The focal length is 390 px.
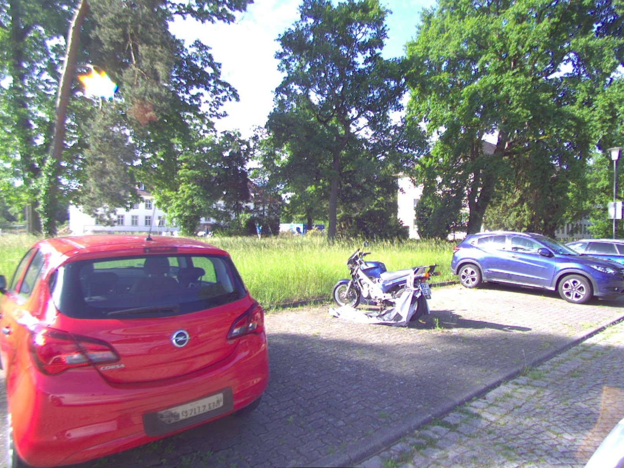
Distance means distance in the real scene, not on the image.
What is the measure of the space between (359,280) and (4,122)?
23565 millimetres

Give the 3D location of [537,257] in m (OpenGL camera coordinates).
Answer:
(5.62, -0.57, -9.52)

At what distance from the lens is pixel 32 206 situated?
24.2 metres

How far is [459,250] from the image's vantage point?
11.1 m

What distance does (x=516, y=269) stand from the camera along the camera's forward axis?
989 centimetres

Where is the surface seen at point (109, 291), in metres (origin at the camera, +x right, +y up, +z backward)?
(-2.23, -0.60, -4.34)

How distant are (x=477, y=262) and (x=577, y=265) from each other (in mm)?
2506

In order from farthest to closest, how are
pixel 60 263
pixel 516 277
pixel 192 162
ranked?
1. pixel 192 162
2. pixel 516 277
3. pixel 60 263

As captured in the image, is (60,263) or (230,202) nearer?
(60,263)

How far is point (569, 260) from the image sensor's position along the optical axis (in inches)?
355

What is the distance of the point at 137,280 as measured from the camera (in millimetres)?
4721

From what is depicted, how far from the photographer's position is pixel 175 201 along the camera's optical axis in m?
47.5

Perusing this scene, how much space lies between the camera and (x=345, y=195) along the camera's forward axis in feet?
111

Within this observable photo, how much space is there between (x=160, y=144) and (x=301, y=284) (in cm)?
2285

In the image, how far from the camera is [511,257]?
9.98 m

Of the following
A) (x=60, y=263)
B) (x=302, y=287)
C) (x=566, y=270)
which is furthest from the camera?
(x=566, y=270)

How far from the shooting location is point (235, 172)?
5032cm

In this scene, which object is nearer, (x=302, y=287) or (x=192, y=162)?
(x=302, y=287)

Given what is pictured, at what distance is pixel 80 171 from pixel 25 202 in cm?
427

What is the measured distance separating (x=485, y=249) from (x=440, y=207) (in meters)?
22.5

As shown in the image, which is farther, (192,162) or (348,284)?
(192,162)

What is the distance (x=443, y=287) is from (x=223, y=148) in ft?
146

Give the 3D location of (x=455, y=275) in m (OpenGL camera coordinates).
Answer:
(4.47, -1.23, -11.97)
